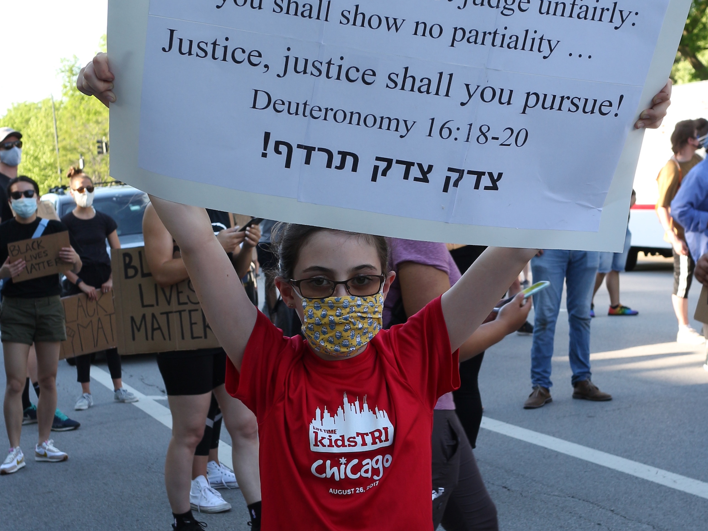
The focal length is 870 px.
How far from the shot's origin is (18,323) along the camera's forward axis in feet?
20.2

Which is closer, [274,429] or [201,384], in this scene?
[274,429]

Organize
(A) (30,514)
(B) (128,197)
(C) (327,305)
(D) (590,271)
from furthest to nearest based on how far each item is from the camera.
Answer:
1. (B) (128,197)
2. (D) (590,271)
3. (A) (30,514)
4. (C) (327,305)

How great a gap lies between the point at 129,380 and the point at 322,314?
7.74 metres

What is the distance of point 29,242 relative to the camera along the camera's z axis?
20.9ft

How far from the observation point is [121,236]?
10460 millimetres

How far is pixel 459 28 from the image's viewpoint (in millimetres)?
1842

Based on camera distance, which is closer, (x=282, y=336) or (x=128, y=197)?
(x=282, y=336)

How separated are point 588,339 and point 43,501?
434cm

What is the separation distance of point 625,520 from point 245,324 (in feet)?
10.3

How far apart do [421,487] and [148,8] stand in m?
1.23

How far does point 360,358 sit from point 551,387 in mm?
5774

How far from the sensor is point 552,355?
7555 millimetres

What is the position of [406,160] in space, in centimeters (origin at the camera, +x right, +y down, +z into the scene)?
(11, -23, 185)

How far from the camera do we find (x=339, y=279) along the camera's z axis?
80.5 inches

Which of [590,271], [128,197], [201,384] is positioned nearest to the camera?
[201,384]

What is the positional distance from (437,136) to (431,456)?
0.91 meters

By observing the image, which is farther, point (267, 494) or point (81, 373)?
point (81, 373)

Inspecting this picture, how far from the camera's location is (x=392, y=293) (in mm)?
3074

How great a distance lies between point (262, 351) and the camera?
210 cm

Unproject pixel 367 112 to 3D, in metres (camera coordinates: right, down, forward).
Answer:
(0.03, -0.32, 1.83)

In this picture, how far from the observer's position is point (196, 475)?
5.16 meters

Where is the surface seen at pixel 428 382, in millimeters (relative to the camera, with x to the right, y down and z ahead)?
(187, 294, 2171)
